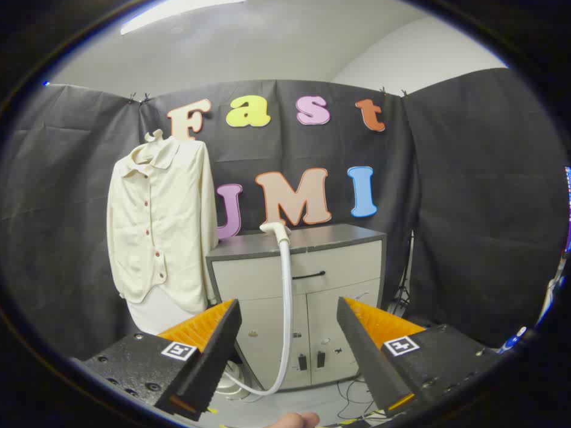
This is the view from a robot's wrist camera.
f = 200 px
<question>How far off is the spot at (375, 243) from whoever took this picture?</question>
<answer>56.8 centimetres.</answer>
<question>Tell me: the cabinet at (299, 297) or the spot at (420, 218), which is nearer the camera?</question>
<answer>The nearer one is the cabinet at (299, 297).</answer>
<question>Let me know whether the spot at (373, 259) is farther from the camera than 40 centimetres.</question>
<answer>yes</answer>
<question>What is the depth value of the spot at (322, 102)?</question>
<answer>Roughly 96.7 centimetres.</answer>
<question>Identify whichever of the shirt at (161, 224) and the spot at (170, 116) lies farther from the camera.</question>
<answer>I think the spot at (170, 116).</answer>
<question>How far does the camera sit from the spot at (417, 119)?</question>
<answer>About 95.7 centimetres.</answer>
